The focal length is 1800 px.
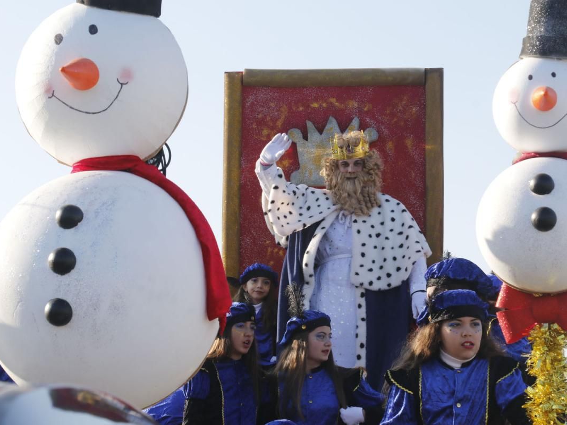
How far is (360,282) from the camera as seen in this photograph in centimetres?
1118

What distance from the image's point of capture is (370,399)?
959 centimetres

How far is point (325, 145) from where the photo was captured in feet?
42.0

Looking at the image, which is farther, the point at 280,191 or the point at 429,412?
the point at 280,191

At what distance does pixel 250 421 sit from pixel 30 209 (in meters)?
3.39

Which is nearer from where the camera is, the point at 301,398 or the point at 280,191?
the point at 301,398

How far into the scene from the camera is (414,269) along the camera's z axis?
446 inches

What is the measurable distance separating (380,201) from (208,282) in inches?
205

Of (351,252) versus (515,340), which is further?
(351,252)

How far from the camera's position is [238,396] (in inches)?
379

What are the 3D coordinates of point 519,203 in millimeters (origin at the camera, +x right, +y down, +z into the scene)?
(1031, -38, 7877)

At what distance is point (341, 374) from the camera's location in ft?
32.1

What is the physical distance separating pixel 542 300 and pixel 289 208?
355cm

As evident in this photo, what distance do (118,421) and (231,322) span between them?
25.3 feet

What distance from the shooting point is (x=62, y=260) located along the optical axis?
6059 millimetres

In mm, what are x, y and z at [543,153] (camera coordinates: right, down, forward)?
(1190, -269, 8258)

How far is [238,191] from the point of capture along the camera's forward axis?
1290 cm

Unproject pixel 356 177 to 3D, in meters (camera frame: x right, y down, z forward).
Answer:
(0.47, -0.23, 11.51)

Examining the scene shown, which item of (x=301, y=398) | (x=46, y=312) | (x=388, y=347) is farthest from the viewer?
(x=388, y=347)

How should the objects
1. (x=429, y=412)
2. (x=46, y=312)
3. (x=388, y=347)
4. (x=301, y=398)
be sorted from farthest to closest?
(x=388, y=347)
(x=301, y=398)
(x=429, y=412)
(x=46, y=312)

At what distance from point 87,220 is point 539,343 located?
2.69 meters

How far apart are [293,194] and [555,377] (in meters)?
3.97

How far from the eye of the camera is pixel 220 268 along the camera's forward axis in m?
6.65
